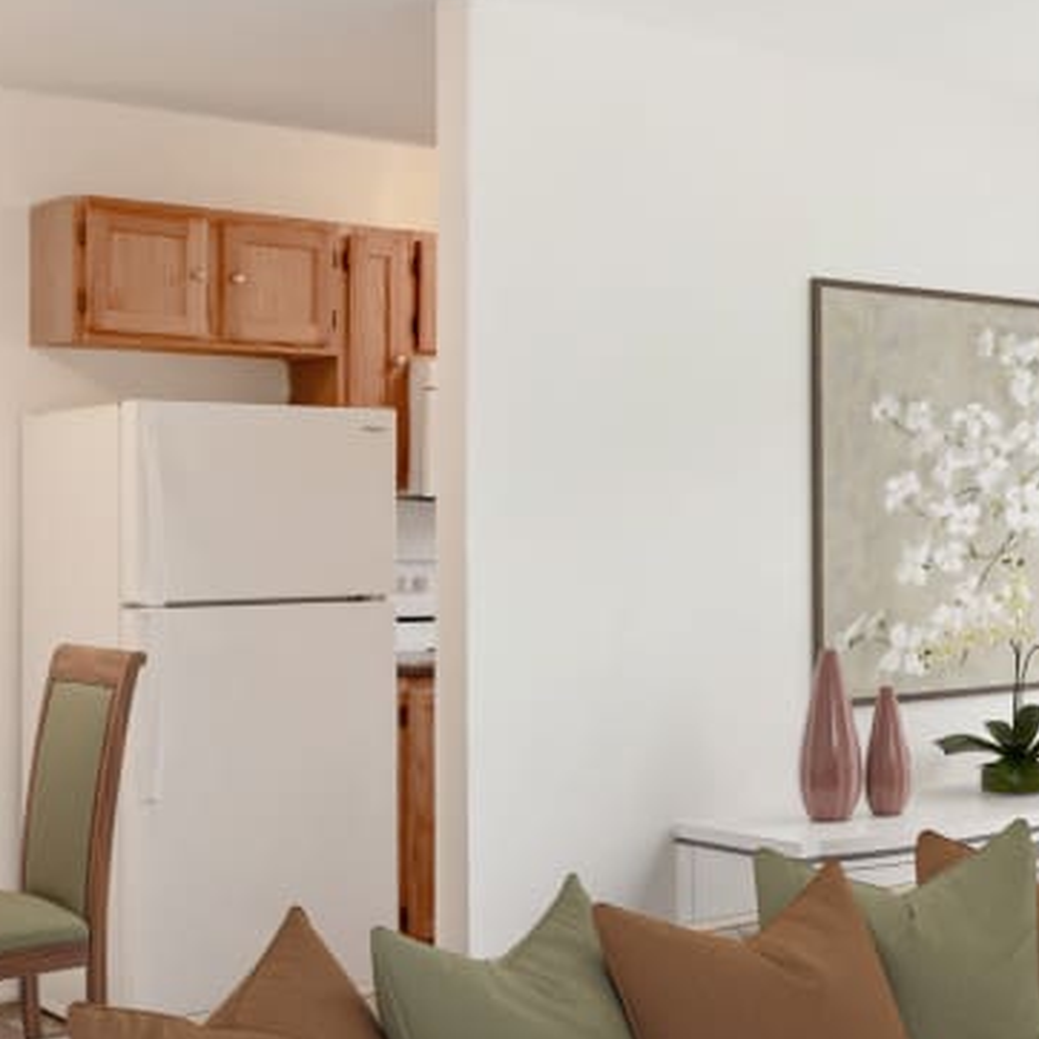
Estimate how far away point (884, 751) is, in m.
5.109
